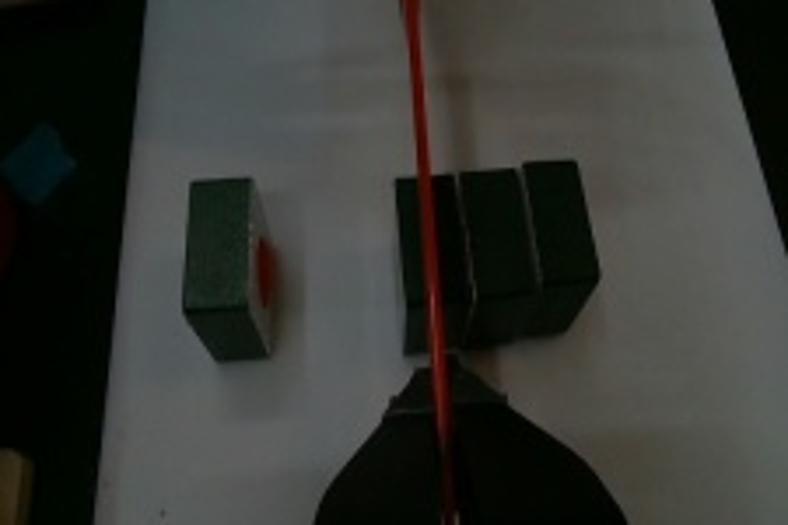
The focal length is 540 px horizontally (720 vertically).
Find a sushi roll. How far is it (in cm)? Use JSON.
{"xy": [506, 246], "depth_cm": 16.4}
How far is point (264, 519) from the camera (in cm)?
17.7
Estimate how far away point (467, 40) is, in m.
0.23
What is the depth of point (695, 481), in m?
0.18
